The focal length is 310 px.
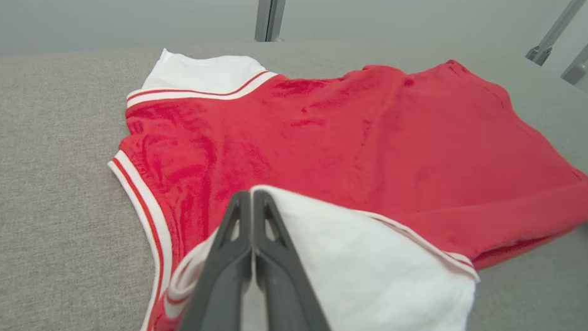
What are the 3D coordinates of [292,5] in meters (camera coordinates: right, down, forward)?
(-0.005, -0.372, 0.729)

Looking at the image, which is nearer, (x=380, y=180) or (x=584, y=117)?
(x=380, y=180)

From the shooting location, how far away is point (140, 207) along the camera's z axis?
7.81 inches

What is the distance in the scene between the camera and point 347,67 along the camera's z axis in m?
0.415

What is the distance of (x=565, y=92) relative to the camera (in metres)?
0.524

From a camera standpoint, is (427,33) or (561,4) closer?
(427,33)

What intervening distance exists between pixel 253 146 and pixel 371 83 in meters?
0.162

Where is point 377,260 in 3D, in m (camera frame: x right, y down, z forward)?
(0.034, 0.040, 0.131)

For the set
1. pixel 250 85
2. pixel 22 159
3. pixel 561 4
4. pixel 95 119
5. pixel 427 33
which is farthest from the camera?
pixel 561 4

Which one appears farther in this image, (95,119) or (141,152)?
(95,119)

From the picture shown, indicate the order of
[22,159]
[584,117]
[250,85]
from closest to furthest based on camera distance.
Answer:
[22,159] < [250,85] < [584,117]

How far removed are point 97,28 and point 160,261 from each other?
0.607 meters

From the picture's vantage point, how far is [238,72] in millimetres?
334

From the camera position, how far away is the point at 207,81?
0.322m

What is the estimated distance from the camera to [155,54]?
1.212 feet

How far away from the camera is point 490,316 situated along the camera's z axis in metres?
0.211

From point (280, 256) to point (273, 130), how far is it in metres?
0.209

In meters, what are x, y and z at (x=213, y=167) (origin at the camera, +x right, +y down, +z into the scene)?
(-0.061, 0.001, 0.228)

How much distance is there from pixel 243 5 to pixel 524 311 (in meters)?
0.693

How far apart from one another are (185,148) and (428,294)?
190 mm

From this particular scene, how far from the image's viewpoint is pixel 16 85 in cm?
27.7

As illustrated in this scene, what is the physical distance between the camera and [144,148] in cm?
22.8

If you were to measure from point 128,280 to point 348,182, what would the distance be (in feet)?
0.561
